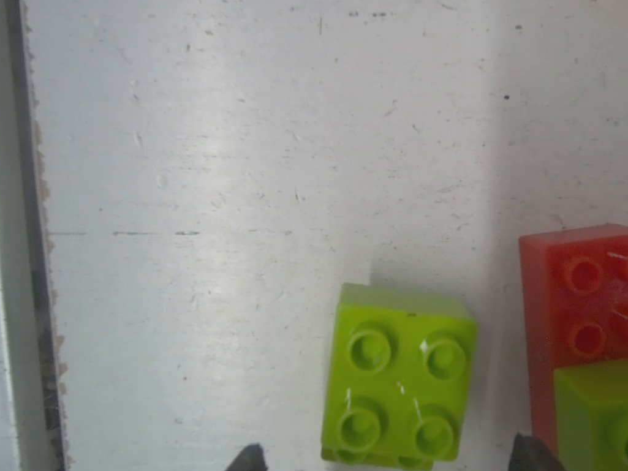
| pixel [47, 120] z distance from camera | 127 millimetres |
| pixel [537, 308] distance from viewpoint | 114 millimetres |
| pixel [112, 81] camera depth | 125 millimetres |
